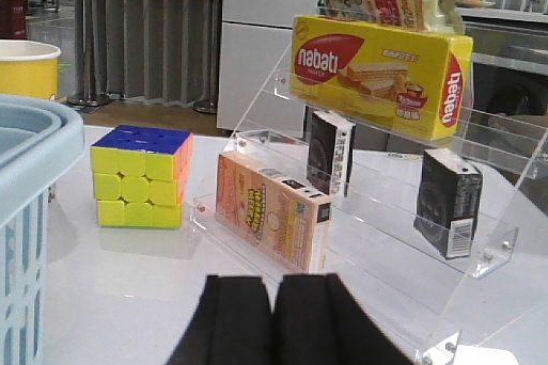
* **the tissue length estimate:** 8.1 cm.
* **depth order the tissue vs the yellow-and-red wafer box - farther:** The yellow-and-red wafer box.
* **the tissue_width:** 5.2 cm.
